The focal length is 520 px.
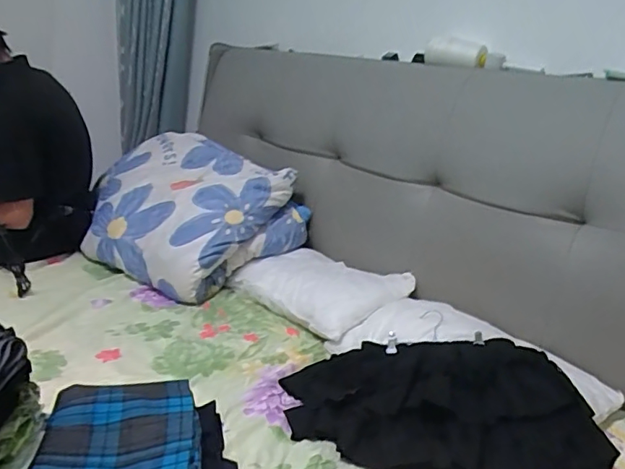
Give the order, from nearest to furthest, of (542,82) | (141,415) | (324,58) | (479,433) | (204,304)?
(141,415), (479,433), (542,82), (204,304), (324,58)

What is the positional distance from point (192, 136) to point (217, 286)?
1.773 ft

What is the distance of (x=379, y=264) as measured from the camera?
4.537ft

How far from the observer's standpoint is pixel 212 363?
109.3 centimetres

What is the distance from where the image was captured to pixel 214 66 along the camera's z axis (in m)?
1.846

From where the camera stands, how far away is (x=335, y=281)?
131.2cm

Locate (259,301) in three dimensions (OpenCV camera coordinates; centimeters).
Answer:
(-13.2, 17.0, 132.4)

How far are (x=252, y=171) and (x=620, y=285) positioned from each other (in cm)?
95.2

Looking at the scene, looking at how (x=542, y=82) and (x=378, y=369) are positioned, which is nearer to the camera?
(x=378, y=369)

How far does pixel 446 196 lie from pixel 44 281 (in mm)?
1042

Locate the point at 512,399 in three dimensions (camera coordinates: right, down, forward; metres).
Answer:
(0.343, 0.283, 0.877)

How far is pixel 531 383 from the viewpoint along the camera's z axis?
89.1cm

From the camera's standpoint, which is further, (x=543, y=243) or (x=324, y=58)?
(x=324, y=58)

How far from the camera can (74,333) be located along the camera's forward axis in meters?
1.148

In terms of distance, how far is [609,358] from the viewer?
3.468ft

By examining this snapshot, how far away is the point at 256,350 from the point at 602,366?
741mm

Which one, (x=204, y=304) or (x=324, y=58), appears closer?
(x=204, y=304)

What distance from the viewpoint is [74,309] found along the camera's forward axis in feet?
4.032

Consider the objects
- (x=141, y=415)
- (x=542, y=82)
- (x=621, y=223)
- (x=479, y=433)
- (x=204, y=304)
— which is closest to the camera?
(x=141, y=415)

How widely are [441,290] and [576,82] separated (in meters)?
0.567

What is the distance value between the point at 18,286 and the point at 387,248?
90.7cm

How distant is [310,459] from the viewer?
2.780ft

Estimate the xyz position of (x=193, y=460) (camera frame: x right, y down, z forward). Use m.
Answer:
(-0.146, 0.279, 0.652)
